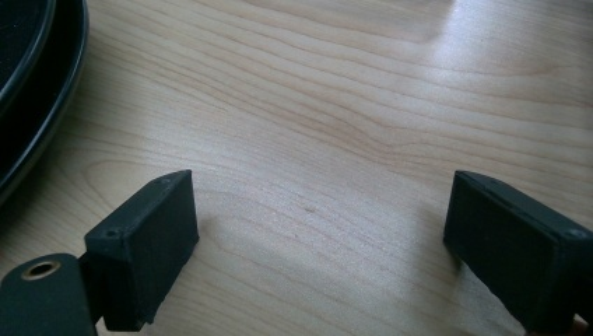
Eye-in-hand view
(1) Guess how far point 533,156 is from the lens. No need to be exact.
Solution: Around 0.11 m.
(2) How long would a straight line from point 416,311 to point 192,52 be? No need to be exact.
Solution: approx 0.14 m
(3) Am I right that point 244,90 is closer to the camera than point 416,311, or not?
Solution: no
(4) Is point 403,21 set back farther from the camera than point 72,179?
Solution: yes
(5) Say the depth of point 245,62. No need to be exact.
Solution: That's 0.14 m.
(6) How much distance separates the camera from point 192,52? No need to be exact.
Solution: Maybe 0.14 m.
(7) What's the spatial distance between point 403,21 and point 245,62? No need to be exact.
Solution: Just about 0.08 m.
